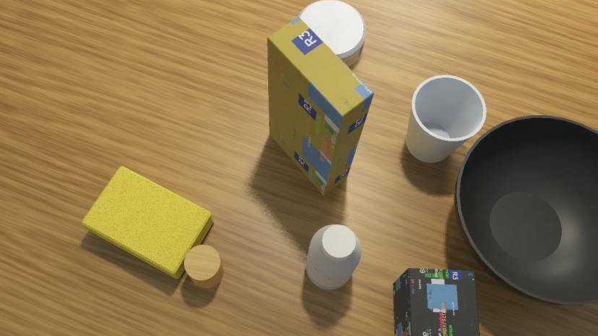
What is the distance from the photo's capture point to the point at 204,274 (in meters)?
0.564

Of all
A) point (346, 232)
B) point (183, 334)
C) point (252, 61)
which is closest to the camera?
point (346, 232)

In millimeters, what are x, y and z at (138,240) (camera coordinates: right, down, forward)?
(-161, 73, 581)

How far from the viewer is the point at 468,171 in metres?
0.617

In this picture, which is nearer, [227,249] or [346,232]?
[346,232]

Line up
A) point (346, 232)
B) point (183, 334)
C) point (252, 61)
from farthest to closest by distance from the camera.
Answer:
1. point (252, 61)
2. point (183, 334)
3. point (346, 232)

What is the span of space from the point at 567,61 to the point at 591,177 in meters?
0.171

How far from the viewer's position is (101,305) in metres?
0.592

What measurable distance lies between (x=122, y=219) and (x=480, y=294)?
0.378 metres

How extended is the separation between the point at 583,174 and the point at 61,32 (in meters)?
0.628

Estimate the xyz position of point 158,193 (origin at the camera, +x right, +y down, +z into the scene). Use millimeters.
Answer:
(-145, 27, 600)

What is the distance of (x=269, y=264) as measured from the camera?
614mm

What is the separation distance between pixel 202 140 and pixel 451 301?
321 mm

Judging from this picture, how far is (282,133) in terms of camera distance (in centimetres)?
62.7

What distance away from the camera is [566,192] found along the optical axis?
0.644m

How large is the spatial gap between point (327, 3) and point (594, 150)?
1.110 feet

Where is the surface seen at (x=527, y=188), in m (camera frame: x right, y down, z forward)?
(0.254, 0.023, 0.652)

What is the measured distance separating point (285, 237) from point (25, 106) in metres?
0.340

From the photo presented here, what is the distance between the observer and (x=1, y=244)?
611 millimetres

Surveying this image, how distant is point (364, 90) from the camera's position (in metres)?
0.476

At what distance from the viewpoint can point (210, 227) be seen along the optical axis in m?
0.621
